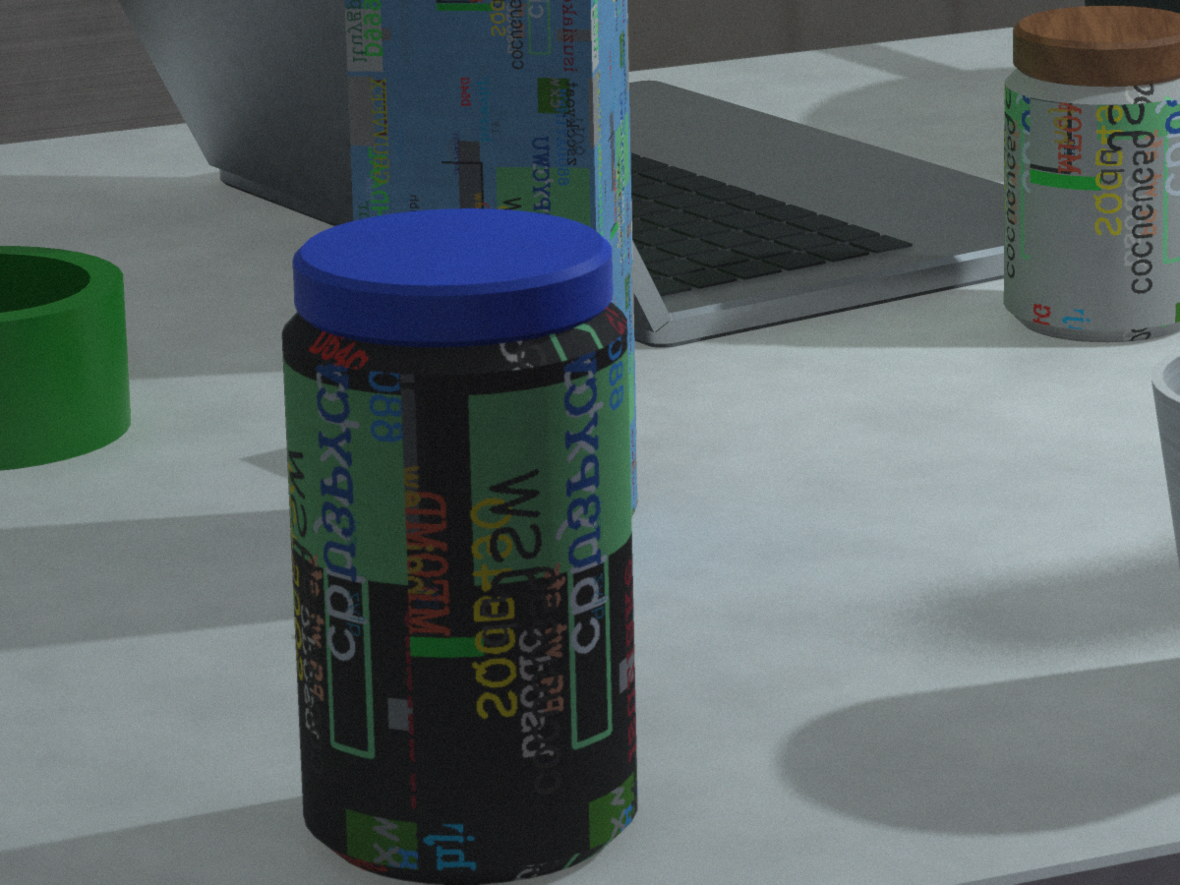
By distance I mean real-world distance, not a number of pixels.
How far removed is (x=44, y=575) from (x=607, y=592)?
0.29m

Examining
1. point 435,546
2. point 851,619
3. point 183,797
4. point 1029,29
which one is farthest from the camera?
point 1029,29

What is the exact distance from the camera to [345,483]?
3.577 feet

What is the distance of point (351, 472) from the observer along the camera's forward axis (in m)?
1.09

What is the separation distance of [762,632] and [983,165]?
549mm

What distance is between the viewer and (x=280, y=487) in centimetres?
142.5

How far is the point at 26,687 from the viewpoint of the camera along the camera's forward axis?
1.26 meters

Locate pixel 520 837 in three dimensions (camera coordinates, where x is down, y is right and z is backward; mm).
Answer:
(94, -17, -1109)

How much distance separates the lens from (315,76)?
1652 millimetres

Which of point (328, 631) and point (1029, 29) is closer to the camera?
point (328, 631)

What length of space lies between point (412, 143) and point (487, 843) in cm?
26.3

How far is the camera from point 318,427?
3.586 feet

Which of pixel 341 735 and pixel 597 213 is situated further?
pixel 597 213

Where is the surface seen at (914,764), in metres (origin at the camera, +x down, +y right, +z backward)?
(0.082, 0.083, -1.187)

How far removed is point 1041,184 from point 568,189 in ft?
0.97

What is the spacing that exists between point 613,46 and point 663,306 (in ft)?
0.79

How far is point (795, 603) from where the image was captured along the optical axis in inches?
51.57

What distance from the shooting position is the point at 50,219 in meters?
1.75

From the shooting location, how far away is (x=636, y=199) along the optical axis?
1710 mm

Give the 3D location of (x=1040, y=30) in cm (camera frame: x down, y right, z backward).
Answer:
(-13.7, 15.0, -154.6)

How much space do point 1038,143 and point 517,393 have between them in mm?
502

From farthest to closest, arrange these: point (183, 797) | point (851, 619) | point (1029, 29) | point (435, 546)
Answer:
1. point (1029, 29)
2. point (851, 619)
3. point (183, 797)
4. point (435, 546)

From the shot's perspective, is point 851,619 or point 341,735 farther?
point 851,619
